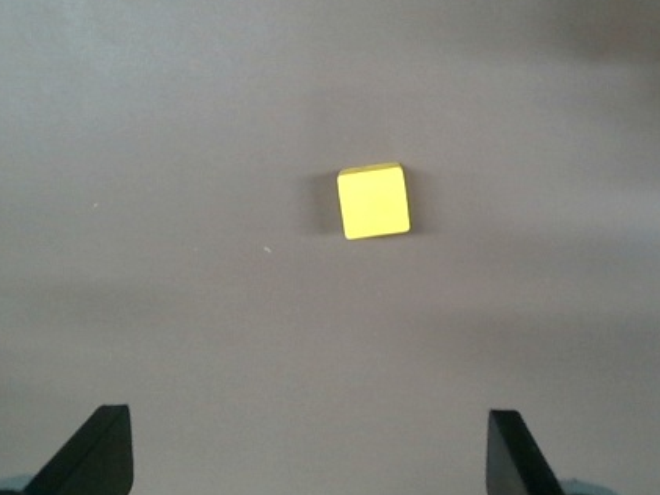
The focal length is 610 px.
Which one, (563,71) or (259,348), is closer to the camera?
(563,71)

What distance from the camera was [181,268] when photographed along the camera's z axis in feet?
1.730

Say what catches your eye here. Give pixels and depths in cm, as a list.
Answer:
- block (370, 204): 45.4 cm

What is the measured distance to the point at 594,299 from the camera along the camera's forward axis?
0.512 m

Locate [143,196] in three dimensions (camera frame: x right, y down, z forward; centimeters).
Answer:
(-15.7, -4.3, 51.5)

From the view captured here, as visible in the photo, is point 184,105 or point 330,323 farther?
point 330,323

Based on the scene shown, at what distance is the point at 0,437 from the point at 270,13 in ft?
1.475

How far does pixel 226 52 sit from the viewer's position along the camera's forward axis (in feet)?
1.591

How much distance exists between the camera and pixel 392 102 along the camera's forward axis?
19.12 inches

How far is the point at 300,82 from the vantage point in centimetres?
48.7

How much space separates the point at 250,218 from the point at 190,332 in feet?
0.378

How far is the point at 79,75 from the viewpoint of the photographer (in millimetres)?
496

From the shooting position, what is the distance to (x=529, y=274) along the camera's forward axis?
1.675 feet

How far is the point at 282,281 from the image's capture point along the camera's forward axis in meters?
0.524

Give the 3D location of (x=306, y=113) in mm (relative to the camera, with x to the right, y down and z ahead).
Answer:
(-19, -110, 492)

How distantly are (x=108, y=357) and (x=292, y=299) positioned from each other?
0.565 ft

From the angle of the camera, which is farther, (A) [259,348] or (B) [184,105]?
(A) [259,348]

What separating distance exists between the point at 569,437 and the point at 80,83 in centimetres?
51.9
